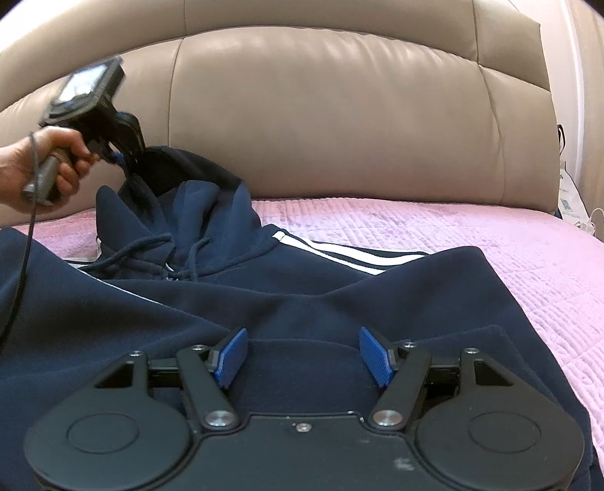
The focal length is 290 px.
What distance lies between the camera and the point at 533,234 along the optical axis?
378 mm

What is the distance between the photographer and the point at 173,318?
14.1cm

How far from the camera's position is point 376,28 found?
473 mm

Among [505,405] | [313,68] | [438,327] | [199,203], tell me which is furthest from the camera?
[313,68]

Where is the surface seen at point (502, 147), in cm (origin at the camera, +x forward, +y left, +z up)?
(51.9, -46.2, 23.7)

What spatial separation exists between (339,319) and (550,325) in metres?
0.189

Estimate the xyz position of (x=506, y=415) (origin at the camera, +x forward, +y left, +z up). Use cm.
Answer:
(4.5, -4.8, -3.8)

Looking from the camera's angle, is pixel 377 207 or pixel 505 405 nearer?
pixel 505 405

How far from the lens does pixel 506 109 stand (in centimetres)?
50.7

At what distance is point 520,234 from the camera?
0.377 meters

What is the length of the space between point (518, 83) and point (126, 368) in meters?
0.900

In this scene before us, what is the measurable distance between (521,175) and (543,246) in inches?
12.27

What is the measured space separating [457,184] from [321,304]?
501 mm

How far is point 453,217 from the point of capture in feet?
1.402

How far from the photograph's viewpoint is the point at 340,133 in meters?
0.473

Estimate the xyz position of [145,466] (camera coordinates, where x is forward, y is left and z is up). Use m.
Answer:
(0.035, 0.029, -0.040)

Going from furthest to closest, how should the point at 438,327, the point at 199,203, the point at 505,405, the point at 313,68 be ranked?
the point at 313,68, the point at 199,203, the point at 438,327, the point at 505,405

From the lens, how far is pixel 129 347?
0.127 m

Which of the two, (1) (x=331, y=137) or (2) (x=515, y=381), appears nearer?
(2) (x=515, y=381)

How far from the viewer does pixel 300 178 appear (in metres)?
0.489

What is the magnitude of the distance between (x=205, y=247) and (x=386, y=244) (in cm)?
19.4

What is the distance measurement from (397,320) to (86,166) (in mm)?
371

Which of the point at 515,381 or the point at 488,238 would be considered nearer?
the point at 515,381
